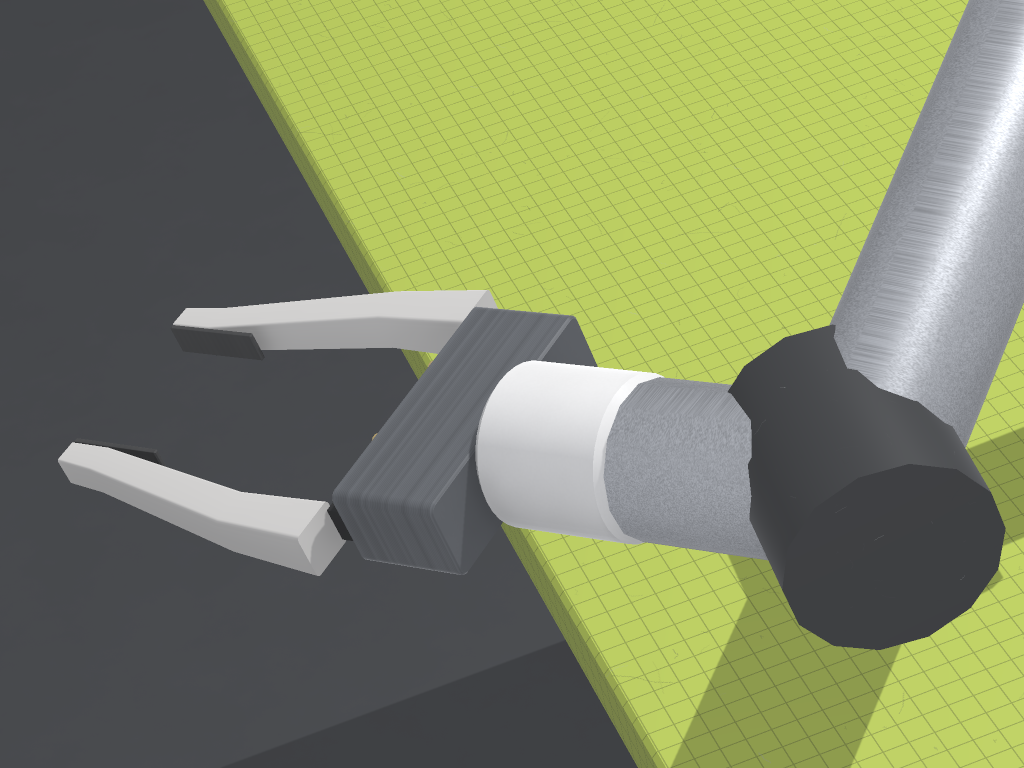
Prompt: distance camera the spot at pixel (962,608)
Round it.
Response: The spot at pixel (962,608) lies at roughly 81 centimeters from the camera.

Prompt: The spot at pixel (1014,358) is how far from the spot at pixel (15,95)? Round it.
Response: The spot at pixel (15,95) and the spot at pixel (1014,358) sit about 179 centimeters from each other.

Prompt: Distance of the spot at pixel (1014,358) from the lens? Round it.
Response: The camera depth at the spot at pixel (1014,358) is 110 centimeters.

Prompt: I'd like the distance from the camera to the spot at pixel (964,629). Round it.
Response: The estimated depth of the spot at pixel (964,629) from the camera is 98 centimeters.

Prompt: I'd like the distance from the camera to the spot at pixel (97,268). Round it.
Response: The depth of the spot at pixel (97,268) is 247 centimeters.

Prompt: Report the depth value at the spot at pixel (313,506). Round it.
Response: From the lens, the spot at pixel (313,506) is about 89 centimeters away.

